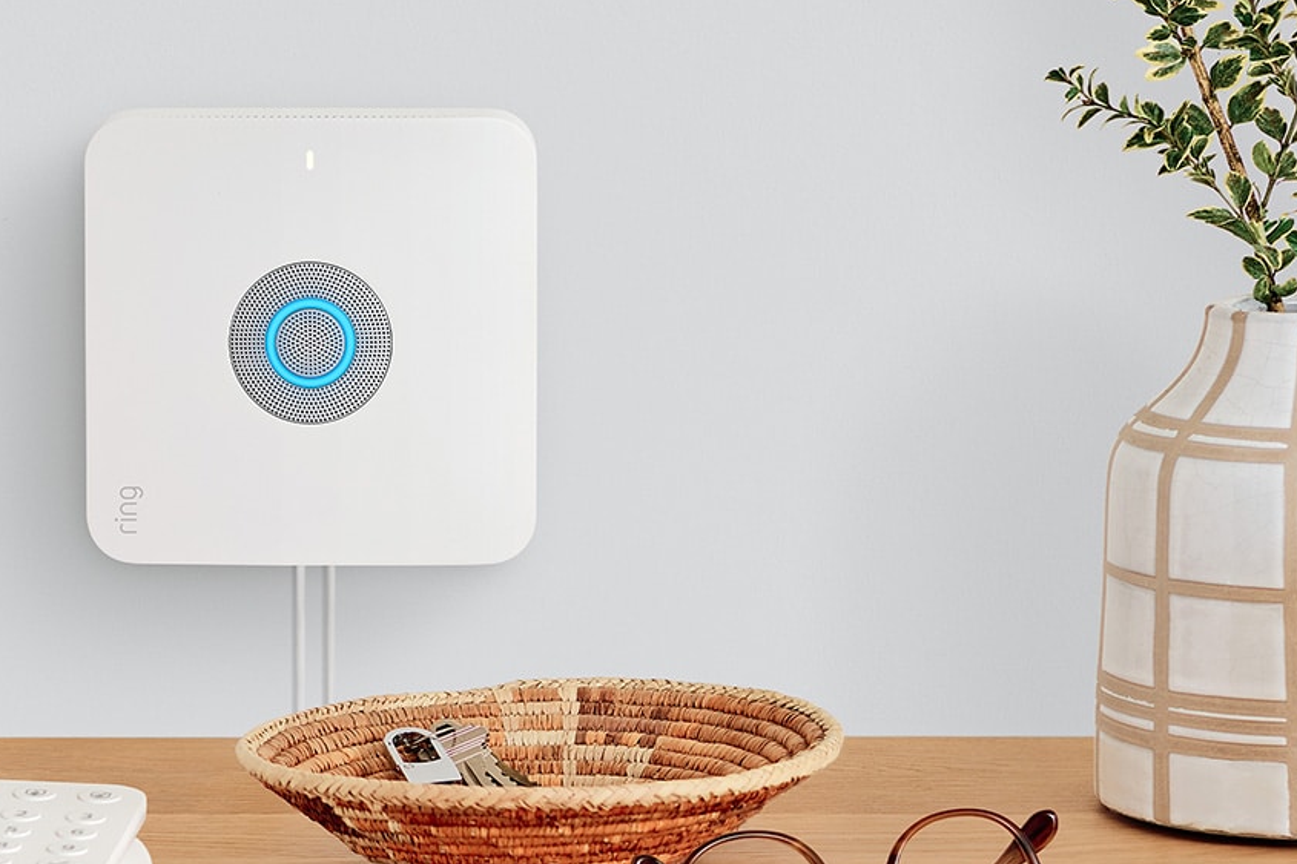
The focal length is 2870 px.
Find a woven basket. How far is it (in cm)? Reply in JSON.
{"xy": [574, 763], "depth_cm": 122.7}
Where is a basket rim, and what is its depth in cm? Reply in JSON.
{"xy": [539, 794], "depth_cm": 107.3}
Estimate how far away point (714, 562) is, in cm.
141.2
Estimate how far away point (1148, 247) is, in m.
1.40
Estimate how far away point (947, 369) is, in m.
1.41
